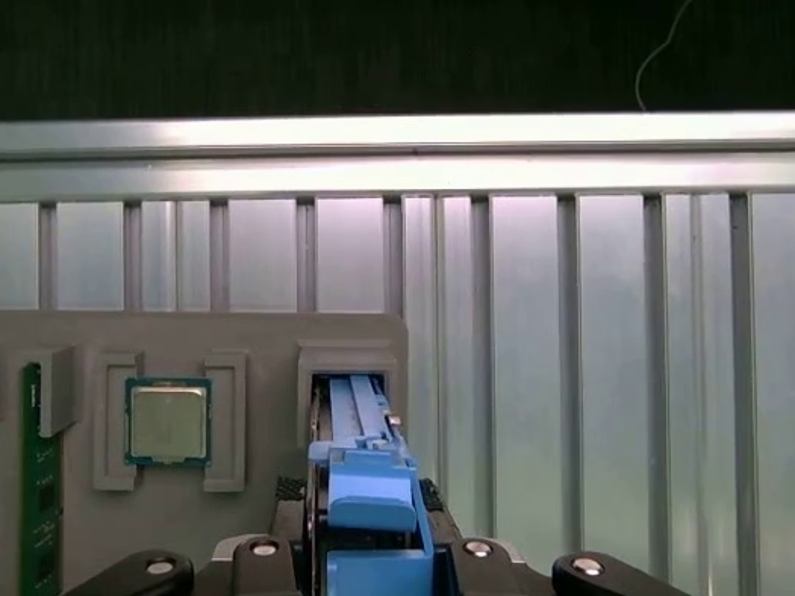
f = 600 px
Say the processor is blown leftward. Does it drift toward the middle or the edge of the image?
the edge

Which direction should the processor be pushed, toward the camera or away from the camera, so it ends up the same distance from the lens as the blue bracket?
toward the camera

Would the processor have to shift right in the image to move horizontally toward the blue bracket?
yes

